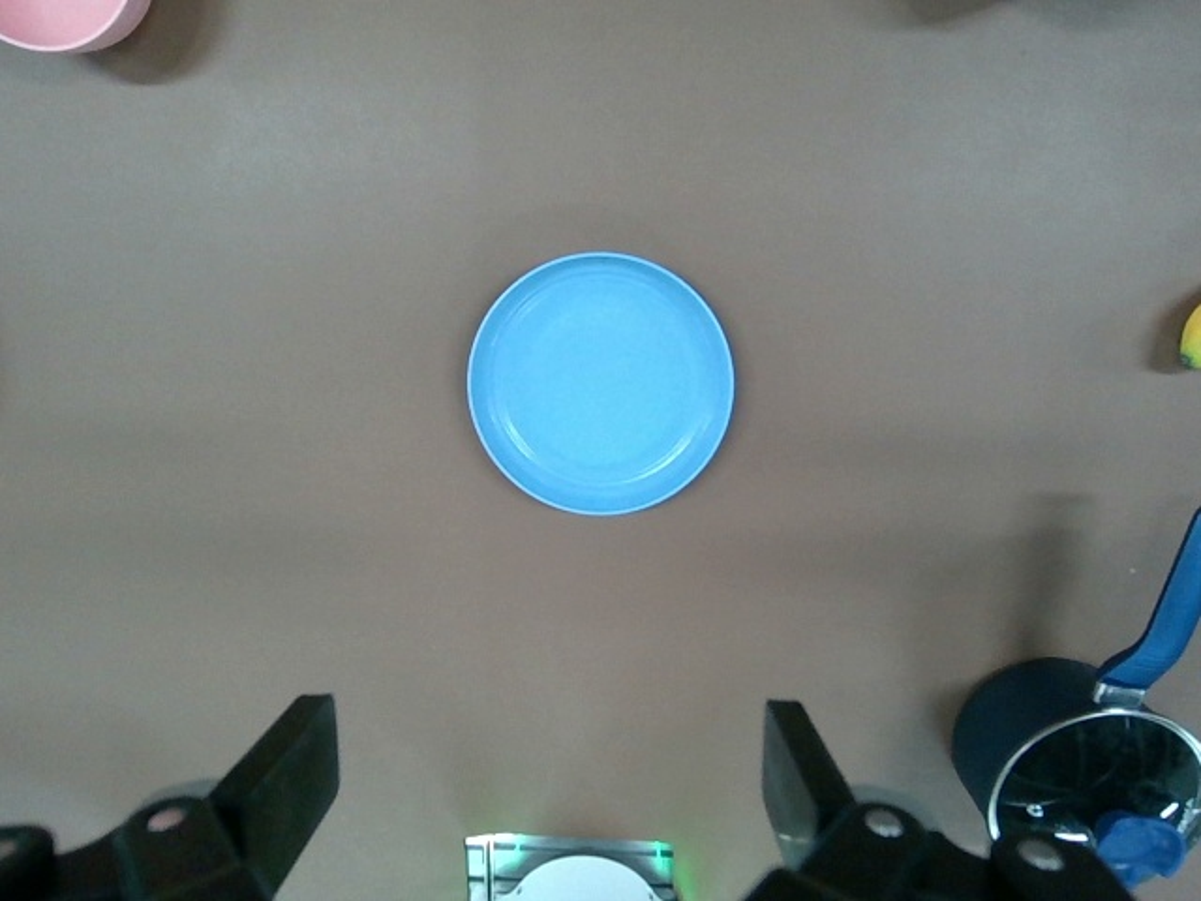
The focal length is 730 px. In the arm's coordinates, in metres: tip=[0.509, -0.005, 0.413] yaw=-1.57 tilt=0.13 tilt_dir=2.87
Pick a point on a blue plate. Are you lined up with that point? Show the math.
Blue plate: at (603, 366)
Where the gripper would land: (604, 402)
Gap right in the picture ≈ 0.000 m
Gap up in the picture ≈ 0.028 m
Picture right, in the arm's axes = (cos(yaw), sin(yaw)) = (cos(-1.57), sin(-1.57)) = (0.001, -1.000)
Picture up, in the arm's axes = (-sin(yaw), cos(yaw)) = (1.000, 0.001)
Move = gap right × picture right + gap up × picture up = 0.000 × (0.001, -1.000) + 0.028 × (1.000, 0.001) = (0.028, 0.000) m
New position = tip + move = (0.509, -0.005) + (0.028, 0.000) = (0.537, -0.005) m
Length of the move = √(0.028² + 0.000²) = 0.028 m
Lined up (within 0.02 m)? 0.028 ≥ 0.02, so no
